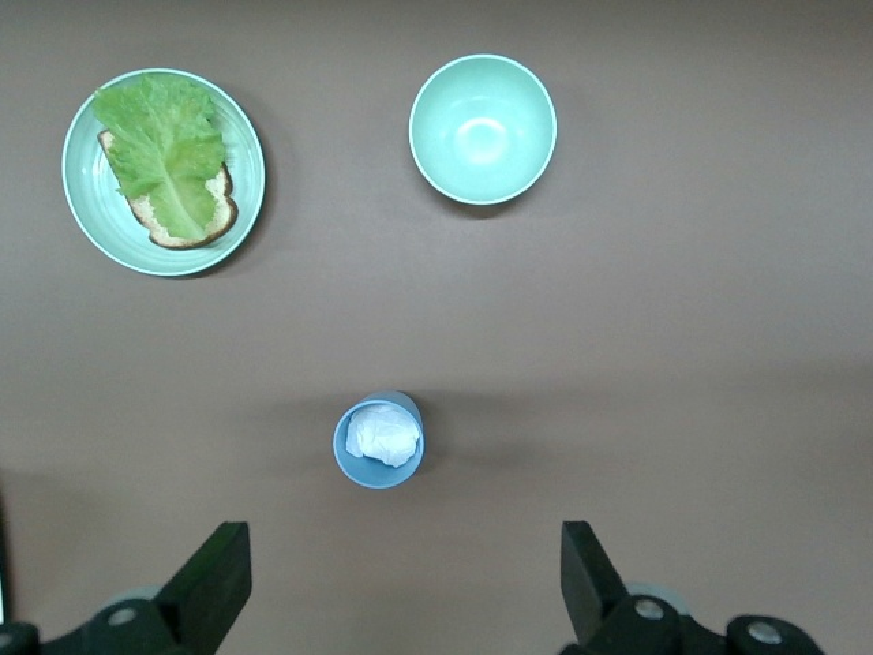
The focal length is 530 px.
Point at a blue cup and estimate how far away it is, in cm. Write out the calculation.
Location: (368, 471)
Endpoints: (333, 439), (423, 439)
Apparent size = 423 - 333 = 90 px
Actual size ≈ 8.5 cm
Depth = focal length * actual size / apparent size = 530 * 8.5 / 90 = 50.1 cm
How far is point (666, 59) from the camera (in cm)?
52.4
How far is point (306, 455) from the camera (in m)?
0.565
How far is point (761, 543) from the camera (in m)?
0.570
